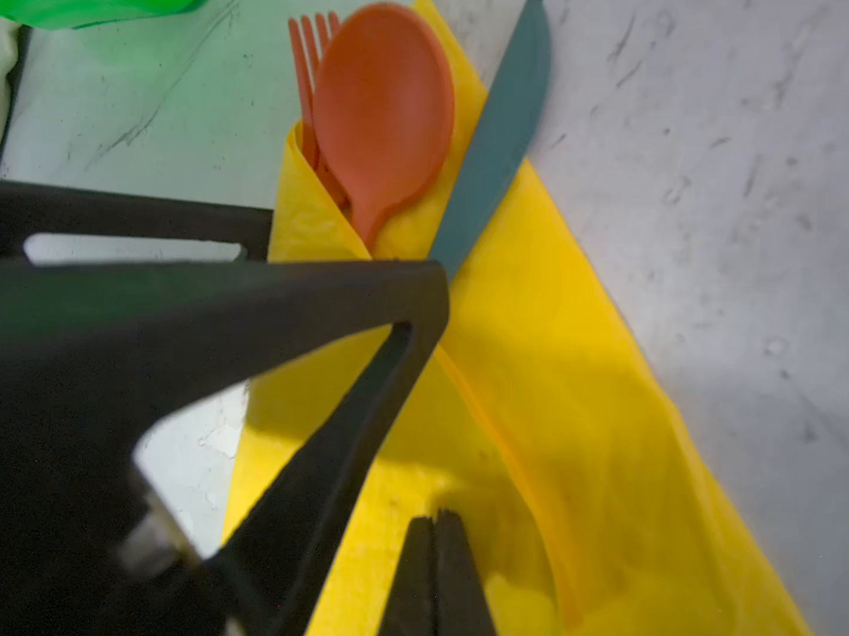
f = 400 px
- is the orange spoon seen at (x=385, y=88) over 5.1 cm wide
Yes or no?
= no
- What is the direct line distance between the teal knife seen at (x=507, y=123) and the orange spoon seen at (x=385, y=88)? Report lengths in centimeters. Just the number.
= 3.1
